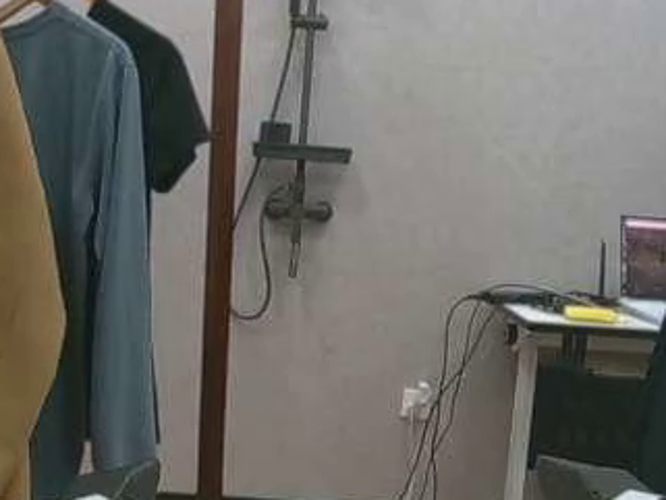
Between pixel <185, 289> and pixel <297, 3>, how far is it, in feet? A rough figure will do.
3 feet

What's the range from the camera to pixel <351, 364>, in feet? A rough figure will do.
8 feet

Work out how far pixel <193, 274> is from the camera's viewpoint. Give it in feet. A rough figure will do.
8 feet

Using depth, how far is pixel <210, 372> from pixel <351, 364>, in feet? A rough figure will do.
3 feet

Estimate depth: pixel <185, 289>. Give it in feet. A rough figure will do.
8 feet

